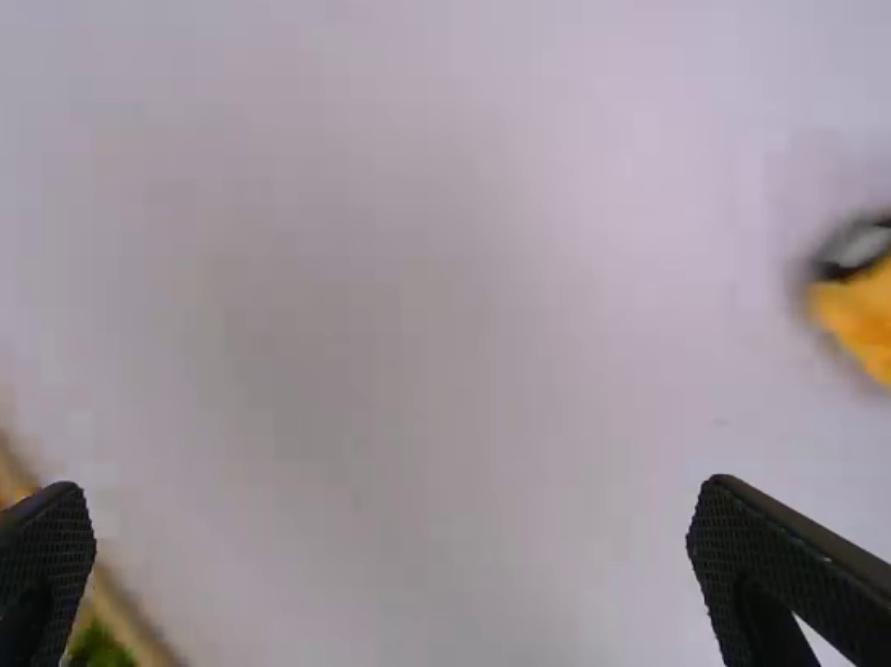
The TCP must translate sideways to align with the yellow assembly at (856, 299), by 14cm right.
